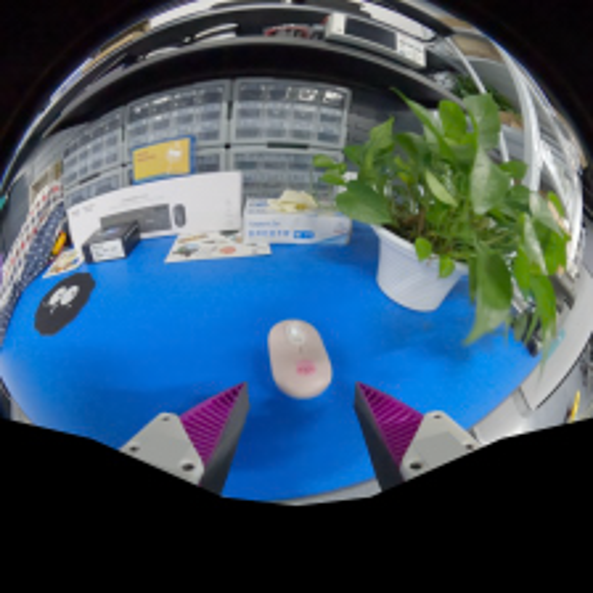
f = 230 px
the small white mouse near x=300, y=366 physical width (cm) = 5.8
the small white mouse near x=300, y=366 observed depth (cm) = 20.7
